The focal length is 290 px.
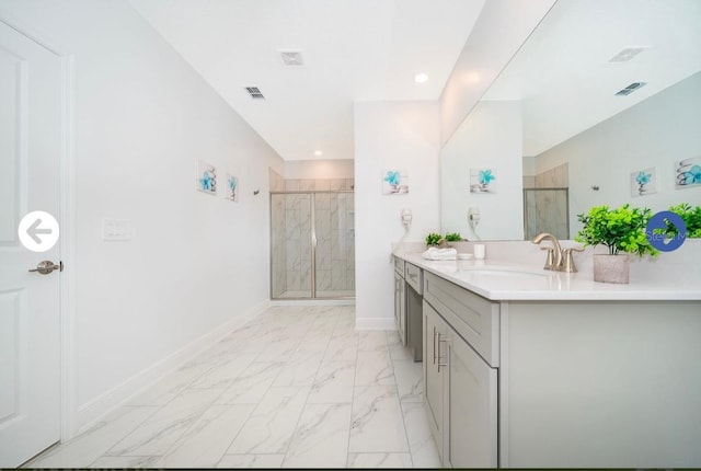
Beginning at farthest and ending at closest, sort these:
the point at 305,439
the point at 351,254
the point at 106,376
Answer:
the point at 351,254 > the point at 106,376 > the point at 305,439

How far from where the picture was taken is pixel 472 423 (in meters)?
0.85

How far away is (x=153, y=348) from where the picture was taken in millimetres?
2070

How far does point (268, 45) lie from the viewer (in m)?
2.34

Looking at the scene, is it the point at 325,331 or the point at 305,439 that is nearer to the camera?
the point at 305,439

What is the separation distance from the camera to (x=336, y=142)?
470cm

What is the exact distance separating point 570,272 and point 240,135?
3583mm

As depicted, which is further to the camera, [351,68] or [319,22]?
[351,68]

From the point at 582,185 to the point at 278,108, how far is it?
3.14 m

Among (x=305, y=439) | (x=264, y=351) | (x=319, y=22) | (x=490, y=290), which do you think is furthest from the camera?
(x=264, y=351)

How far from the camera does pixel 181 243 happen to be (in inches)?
95.9

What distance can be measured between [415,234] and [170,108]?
2.55 metres

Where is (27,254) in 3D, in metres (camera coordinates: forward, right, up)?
(1.33, -1.47, -0.09)

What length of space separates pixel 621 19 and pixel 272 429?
229 cm

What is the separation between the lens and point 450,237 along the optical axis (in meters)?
2.79

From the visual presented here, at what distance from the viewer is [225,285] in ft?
10.5

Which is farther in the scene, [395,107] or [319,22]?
[395,107]

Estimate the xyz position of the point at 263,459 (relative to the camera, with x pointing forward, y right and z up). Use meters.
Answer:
(1.30, -0.39, -1.00)

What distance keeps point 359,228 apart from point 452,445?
2371 millimetres

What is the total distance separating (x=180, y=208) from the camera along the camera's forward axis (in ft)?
7.95

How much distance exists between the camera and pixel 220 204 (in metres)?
3.13

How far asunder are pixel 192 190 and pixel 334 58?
1698 mm

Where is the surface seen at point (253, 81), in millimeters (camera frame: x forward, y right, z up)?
(2852, -949, 1507)
